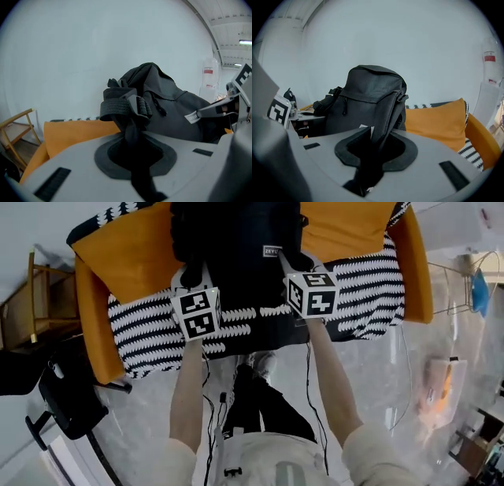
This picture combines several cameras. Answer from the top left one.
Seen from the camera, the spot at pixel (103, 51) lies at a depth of 32.9 centimetres.
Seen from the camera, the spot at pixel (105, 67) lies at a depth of 36.2 centimetres.
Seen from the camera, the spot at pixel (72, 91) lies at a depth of 35.4 centimetres.
